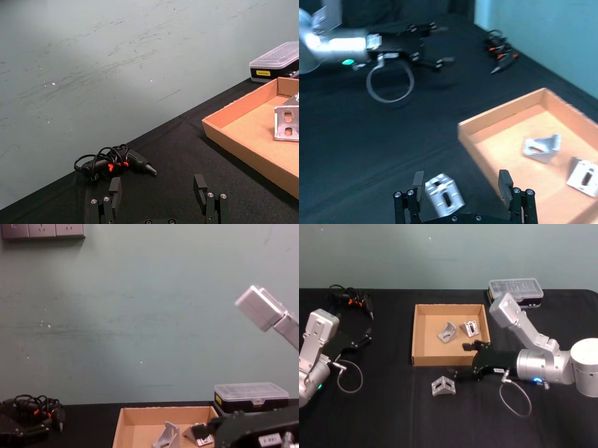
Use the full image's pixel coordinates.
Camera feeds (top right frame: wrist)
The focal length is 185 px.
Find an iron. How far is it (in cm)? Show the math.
Location: (442, 195)
Edge pixels: (431, 201), (456, 188)
Size in the image = √((456 − 431)² + (201 − 188)²) = 28 px
Physical size ≈ 3.8 cm
Depth = focal length × physical size / size in the image = 185 × 3.8 / 28 = 25.1 cm
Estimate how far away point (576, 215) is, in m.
0.24
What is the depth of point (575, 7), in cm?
62.8
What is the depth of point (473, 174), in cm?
28.2
